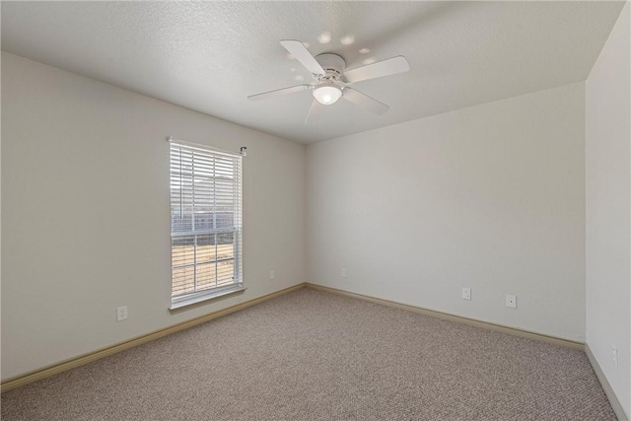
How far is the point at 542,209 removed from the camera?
2746mm

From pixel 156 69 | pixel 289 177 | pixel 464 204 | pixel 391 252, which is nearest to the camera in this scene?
pixel 156 69

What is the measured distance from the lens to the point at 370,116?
3.42 m

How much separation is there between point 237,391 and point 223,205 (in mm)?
2156

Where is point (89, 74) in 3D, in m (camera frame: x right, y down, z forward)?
(-1.88, -1.13, 2.39)

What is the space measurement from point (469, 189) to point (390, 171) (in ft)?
3.25

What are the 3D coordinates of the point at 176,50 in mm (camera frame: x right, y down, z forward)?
(-976, -1125, 2029)

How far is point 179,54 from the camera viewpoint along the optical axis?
6.82ft

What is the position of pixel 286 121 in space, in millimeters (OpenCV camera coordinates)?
(-361, -1100, 3572)

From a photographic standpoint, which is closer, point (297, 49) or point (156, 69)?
point (297, 49)

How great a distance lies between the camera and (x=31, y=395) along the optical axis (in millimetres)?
1988

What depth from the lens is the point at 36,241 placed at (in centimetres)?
220

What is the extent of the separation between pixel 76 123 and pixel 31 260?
1.14 metres

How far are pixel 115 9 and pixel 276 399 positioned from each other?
2581 millimetres

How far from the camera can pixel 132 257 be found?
2744mm

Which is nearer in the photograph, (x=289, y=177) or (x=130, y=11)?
(x=130, y=11)

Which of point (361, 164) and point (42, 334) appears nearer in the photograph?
point (42, 334)

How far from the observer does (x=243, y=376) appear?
2.21 metres

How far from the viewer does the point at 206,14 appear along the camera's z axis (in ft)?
5.48

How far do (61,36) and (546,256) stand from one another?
424 cm

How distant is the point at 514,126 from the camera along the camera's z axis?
288 cm

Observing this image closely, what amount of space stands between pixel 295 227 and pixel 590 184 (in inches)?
136

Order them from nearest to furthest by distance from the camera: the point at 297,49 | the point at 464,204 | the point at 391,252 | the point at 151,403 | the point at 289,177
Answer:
the point at 297,49
the point at 151,403
the point at 464,204
the point at 391,252
the point at 289,177
